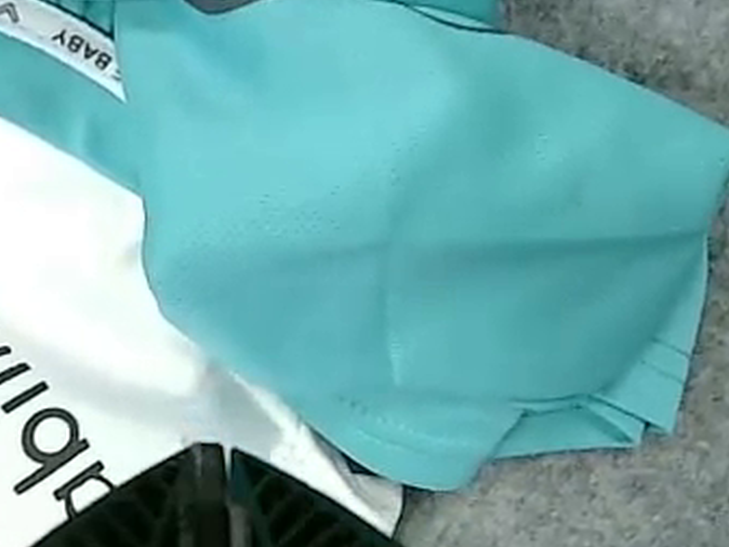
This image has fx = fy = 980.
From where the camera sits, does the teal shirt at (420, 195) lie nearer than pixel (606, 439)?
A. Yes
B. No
A
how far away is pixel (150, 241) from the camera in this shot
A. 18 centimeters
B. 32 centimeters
A
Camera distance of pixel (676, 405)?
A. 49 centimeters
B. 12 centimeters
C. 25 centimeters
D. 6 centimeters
C
